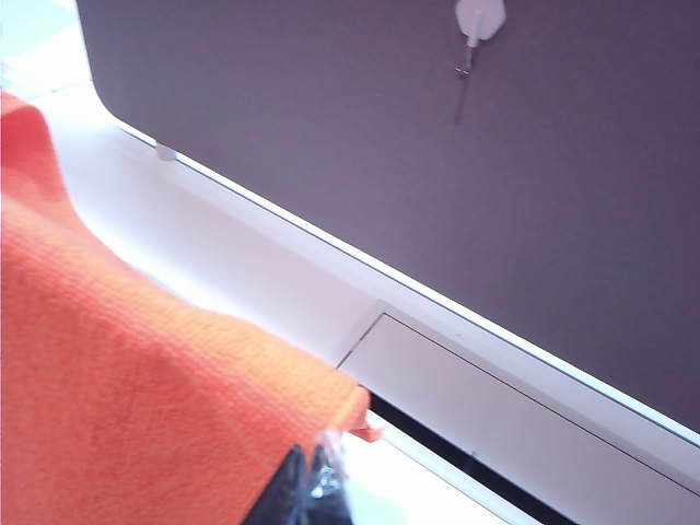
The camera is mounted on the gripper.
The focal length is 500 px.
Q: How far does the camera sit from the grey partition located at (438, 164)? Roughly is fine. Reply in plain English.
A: It's 38cm away.
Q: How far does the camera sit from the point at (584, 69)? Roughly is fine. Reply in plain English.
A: It's 29cm away.
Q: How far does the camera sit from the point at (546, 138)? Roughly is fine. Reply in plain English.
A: It's 32cm away.
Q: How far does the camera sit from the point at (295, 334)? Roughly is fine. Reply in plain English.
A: It's 42cm away.
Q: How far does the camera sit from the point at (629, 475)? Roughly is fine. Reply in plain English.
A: It's 37cm away.
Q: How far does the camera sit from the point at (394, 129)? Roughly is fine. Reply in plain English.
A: It's 38cm away.
